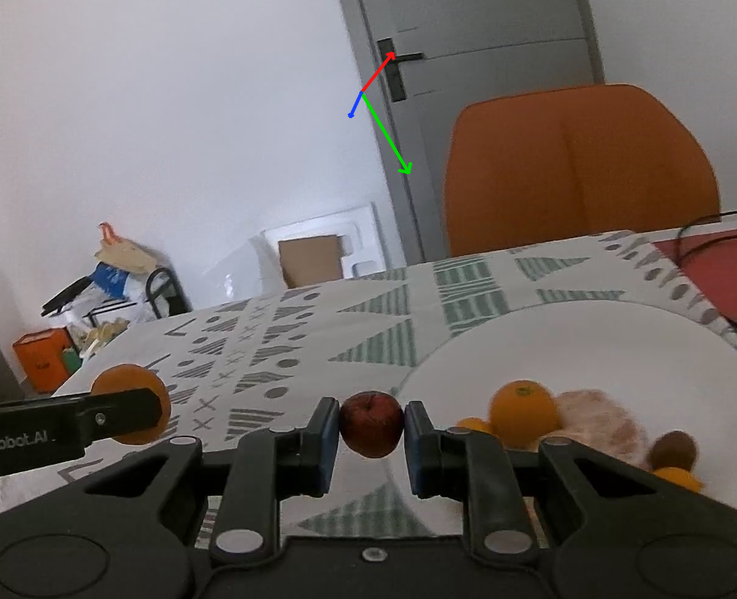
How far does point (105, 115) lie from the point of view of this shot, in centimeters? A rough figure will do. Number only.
163
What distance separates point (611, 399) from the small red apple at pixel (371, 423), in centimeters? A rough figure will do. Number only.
19
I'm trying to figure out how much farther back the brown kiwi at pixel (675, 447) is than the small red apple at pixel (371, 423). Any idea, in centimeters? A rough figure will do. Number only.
5
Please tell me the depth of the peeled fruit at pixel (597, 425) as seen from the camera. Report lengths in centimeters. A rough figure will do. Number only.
21
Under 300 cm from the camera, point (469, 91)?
yes
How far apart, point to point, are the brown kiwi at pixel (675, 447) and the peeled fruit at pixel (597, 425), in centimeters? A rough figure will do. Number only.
5
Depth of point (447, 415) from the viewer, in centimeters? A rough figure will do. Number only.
25
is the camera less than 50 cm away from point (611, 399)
yes
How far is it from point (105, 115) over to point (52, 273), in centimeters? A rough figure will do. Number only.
91
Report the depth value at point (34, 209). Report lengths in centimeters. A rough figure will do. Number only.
184
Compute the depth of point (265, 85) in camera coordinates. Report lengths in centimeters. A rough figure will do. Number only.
154
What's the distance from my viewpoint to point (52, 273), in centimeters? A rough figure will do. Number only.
199
